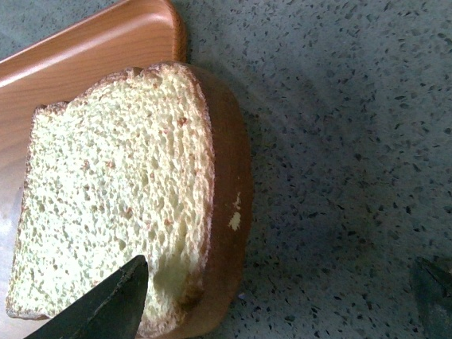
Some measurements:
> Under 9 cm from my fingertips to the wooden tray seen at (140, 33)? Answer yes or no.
No
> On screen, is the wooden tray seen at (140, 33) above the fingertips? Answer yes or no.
Yes
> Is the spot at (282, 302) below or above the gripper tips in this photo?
Below
